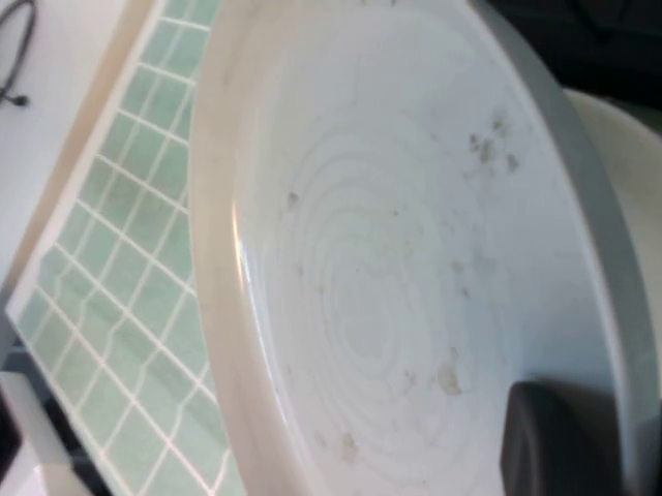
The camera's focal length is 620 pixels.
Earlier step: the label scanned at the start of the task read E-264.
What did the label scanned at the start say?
E-264
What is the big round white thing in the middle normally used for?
It is normally used for serving or holding food.
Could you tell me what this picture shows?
It shows a close-up of a white plate with brownish specks on it, with another pale dish behind it and green tiles with white grout to the left.
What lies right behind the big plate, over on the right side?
Another pale, rounded dish is right behind it.
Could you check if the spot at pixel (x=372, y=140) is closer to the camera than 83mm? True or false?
false
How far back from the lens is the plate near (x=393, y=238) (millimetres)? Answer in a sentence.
The camera is 178mm from the plate near (x=393, y=238).
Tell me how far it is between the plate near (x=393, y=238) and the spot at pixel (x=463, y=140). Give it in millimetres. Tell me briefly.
Around 41mm.
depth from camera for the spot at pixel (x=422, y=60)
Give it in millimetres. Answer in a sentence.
Its depth is about 152mm.
